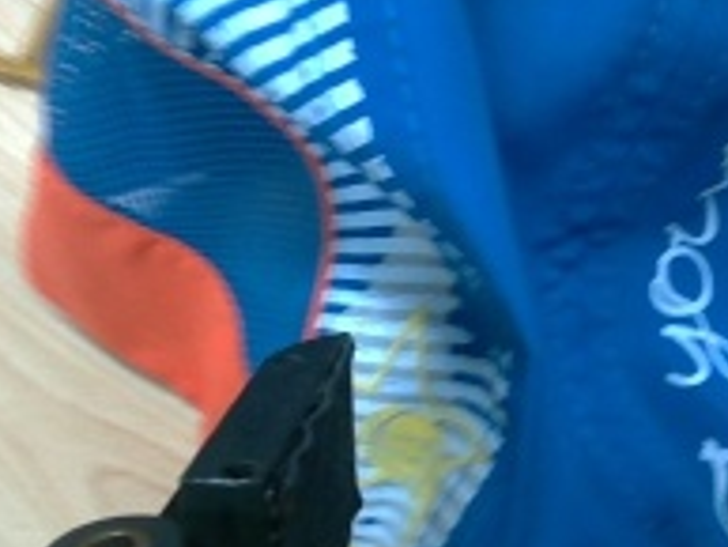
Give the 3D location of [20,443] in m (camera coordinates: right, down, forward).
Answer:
(-0.077, 0.039, 0.195)

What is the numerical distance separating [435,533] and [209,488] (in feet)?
0.173

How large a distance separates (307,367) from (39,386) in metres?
0.129

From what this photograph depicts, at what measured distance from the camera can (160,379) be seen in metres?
0.190

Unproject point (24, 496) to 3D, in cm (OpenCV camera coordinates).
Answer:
(-7.5, 5.0, 19.1)

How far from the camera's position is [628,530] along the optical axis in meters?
0.109

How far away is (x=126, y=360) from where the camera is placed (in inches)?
7.69

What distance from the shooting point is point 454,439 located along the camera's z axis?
113mm

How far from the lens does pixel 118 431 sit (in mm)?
192

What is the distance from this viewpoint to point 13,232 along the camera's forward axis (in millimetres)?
212

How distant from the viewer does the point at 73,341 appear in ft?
0.657

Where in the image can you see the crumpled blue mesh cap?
(590, 194)

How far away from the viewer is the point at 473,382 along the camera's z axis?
0.364ft

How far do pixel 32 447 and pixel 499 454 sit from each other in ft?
0.415

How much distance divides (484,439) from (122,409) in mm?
109
